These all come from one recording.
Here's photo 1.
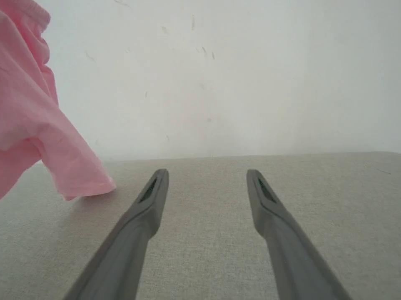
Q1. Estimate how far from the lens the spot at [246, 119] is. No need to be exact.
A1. Around 0.52 m.

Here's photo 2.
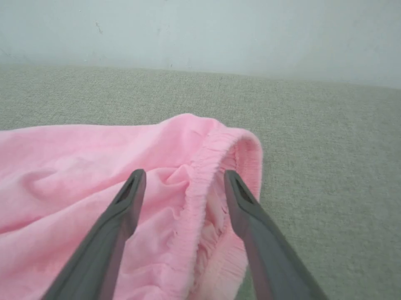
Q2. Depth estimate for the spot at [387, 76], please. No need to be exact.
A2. Its depth is about 0.36 m.

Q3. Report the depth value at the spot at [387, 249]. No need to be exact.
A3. Roughly 0.16 m from the viewpoint.

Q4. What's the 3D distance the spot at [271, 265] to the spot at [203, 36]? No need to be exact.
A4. Close to 0.35 m.

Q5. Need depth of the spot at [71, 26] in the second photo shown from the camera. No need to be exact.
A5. The camera is 0.33 m from the spot at [71, 26] in the second photo shown.

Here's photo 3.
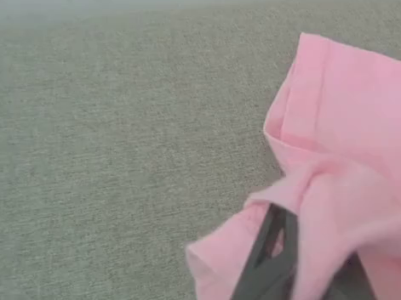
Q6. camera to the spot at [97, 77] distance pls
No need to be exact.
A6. 0.28 m or so.

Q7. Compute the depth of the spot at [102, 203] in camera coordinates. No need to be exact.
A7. Estimated at 0.23 m.

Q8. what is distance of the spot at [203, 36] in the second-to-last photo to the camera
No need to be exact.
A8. About 0.33 m from the camera.

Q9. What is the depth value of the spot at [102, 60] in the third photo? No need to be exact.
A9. Roughly 0.29 m from the viewpoint.

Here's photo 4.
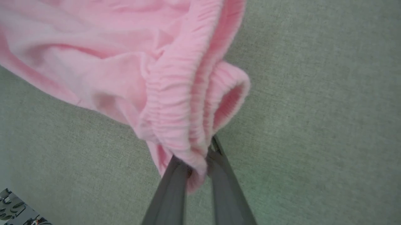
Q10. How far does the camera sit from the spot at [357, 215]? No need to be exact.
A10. I'd estimate 0.10 m.

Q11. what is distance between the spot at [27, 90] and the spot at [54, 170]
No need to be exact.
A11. approx 0.09 m

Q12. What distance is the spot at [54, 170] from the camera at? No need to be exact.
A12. The spot at [54, 170] sits about 0.15 m away.

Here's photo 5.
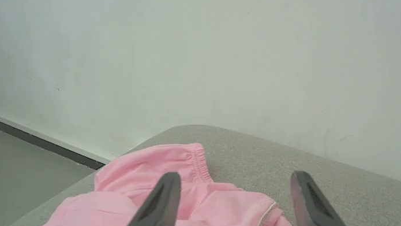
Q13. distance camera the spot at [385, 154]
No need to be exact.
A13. I'd say 0.54 m.

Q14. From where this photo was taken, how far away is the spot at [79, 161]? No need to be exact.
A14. The spot at [79, 161] sits about 1.10 m away.

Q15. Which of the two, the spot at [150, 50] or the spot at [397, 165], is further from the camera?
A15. Looks like the spot at [150, 50].

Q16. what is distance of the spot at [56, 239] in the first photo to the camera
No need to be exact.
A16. 0.28 m from the camera.

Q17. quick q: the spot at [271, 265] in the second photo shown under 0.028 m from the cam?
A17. No.

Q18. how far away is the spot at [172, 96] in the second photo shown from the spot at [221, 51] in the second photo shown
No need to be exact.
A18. It's about 0.16 m.

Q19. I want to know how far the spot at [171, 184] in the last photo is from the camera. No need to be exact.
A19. It's about 0.09 m away.

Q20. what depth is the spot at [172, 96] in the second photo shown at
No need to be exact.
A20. The depth is 0.25 m.

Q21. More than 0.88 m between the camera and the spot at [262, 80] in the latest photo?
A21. No.

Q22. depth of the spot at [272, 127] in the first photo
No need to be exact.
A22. Roughly 0.52 m.

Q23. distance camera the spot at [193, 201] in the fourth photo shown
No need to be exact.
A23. It's about 0.12 m away.

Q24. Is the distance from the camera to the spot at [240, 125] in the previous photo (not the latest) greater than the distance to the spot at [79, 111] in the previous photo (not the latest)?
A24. No.

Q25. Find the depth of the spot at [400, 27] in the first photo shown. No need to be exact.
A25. I'd say 0.37 m.

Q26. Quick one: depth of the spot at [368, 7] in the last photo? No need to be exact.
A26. 0.48 m.

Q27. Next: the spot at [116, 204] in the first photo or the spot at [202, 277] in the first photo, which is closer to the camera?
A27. That would be the spot at [202, 277] in the first photo.

